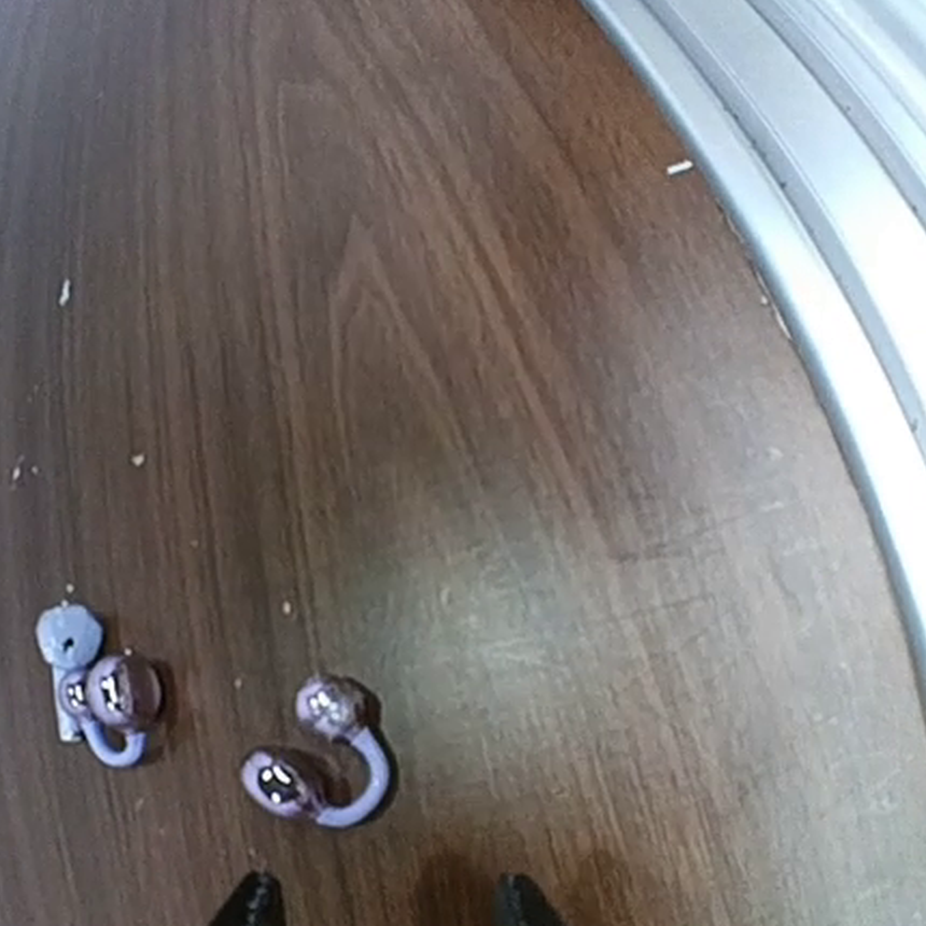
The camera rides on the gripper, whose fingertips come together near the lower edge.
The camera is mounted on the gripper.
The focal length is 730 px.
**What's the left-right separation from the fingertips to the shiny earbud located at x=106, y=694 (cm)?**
6.2 left

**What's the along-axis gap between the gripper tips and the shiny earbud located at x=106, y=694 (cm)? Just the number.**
5.8

